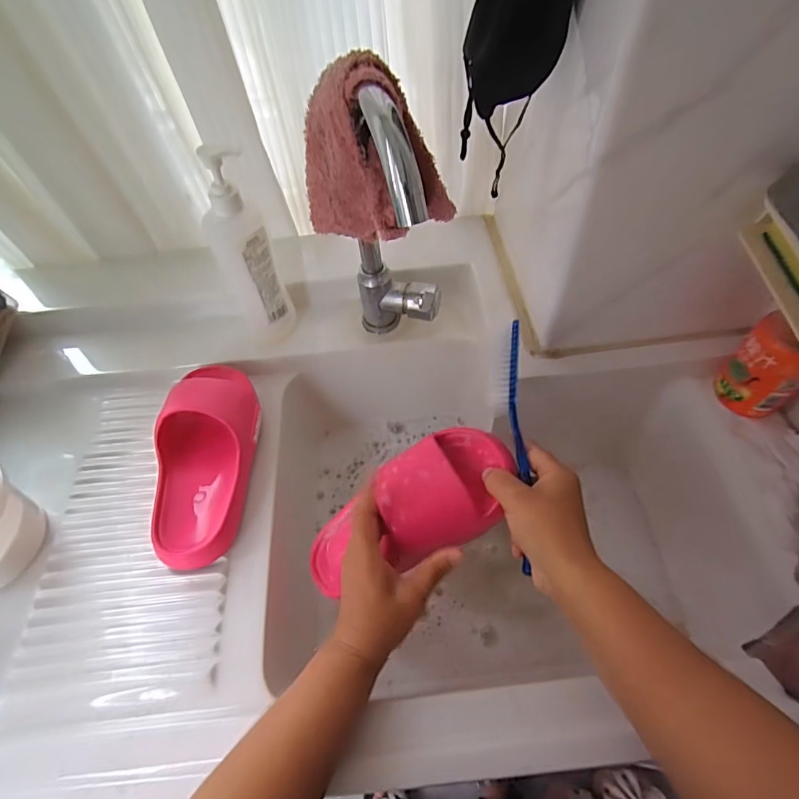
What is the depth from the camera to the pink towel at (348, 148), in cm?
39.1
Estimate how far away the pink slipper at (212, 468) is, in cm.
51.2
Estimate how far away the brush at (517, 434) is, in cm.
42.5
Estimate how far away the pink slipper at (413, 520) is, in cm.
44.3
